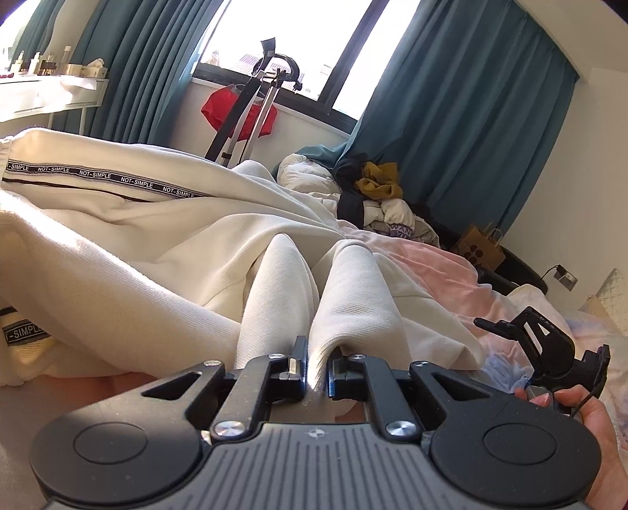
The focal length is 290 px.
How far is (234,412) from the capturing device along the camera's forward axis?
6.8cm

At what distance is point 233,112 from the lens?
768mm

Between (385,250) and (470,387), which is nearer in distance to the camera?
(470,387)

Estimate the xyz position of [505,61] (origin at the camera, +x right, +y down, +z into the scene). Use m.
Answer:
(1.218, -1.373, 1.210)

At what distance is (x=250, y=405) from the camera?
71mm

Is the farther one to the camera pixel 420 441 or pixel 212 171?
pixel 212 171

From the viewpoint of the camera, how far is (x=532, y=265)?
1.59 meters

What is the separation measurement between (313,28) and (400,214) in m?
1.28

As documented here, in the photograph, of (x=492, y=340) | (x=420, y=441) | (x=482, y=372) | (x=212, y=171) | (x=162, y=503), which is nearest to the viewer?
(x=162, y=503)

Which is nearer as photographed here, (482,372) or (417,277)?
(482,372)

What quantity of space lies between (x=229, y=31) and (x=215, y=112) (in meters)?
0.65

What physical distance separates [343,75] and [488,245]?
1.35 metres

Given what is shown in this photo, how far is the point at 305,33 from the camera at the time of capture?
1.31 m

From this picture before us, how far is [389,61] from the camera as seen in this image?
3.906 ft

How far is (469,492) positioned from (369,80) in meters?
1.90

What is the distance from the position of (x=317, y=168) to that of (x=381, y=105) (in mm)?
512

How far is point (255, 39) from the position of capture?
4.215 ft

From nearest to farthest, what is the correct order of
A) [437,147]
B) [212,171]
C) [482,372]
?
[212,171] < [482,372] < [437,147]

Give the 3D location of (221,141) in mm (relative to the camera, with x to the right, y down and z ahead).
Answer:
(-298, -411, 812)

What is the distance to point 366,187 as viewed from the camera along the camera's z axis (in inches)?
48.73

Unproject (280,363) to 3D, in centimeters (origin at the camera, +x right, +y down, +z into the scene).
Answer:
(-1.3, 3.2, 10.0)

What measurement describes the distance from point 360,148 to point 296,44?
0.80m

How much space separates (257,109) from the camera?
1.24 metres
